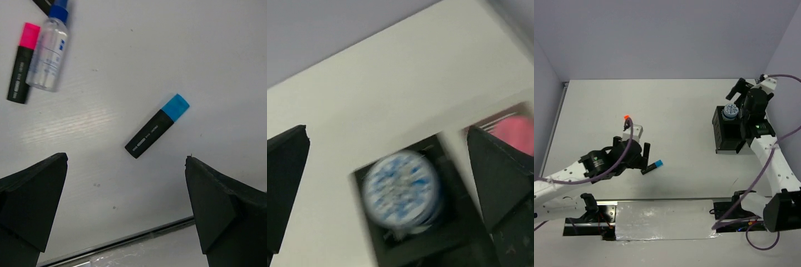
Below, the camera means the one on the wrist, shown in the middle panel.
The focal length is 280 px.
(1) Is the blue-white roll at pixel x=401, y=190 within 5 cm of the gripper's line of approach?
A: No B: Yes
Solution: A
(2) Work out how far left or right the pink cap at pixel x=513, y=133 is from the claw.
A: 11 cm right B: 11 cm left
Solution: A
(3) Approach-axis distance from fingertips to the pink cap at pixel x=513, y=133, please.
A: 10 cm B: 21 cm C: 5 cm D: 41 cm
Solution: C
